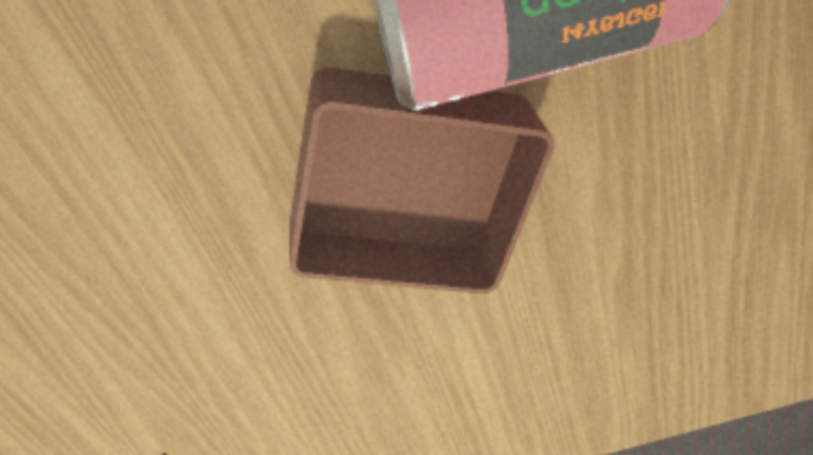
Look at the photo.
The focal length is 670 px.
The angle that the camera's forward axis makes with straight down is 36°.
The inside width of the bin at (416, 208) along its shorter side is 8.2 cm.
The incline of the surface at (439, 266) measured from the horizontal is 90°.
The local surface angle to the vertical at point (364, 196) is 90°.
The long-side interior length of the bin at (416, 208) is 9.5 cm.
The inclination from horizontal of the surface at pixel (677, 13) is 25°.
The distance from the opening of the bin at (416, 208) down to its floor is 3.3 cm.
